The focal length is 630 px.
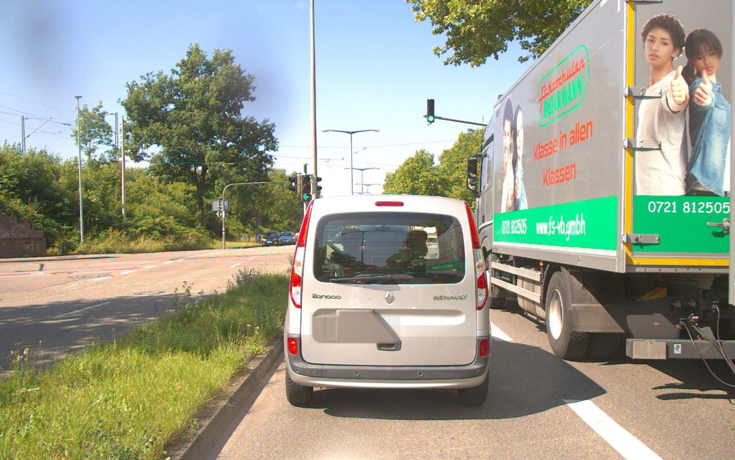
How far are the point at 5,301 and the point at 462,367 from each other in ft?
49.6

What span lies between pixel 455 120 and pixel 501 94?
40.6ft

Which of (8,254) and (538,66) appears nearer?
(538,66)

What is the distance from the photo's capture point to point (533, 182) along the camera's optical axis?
8870mm

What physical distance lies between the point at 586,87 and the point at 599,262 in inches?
76.5

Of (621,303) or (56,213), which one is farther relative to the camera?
(56,213)

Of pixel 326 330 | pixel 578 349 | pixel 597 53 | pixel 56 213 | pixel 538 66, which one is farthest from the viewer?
pixel 56 213

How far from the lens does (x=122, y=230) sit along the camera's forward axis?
156ft

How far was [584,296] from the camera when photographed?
7046 millimetres

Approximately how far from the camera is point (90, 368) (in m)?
5.78

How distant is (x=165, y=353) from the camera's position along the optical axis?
648 cm

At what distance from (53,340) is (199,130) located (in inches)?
2355

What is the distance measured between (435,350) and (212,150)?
224ft

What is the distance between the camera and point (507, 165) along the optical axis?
10.6m

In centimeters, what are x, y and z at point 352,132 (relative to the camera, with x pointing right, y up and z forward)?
(-135, 869, 5943)

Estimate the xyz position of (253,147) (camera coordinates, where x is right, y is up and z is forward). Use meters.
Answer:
(-13.04, 8.98, 72.58)

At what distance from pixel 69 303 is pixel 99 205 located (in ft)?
111

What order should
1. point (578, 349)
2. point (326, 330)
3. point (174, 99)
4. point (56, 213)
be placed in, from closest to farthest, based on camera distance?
point (326, 330)
point (578, 349)
point (56, 213)
point (174, 99)

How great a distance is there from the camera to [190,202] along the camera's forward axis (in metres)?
71.4

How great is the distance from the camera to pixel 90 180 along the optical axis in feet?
163

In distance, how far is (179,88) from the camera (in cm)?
7280

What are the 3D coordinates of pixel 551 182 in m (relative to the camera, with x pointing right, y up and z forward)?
(2.30, 0.57, 7.92)

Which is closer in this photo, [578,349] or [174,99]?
[578,349]
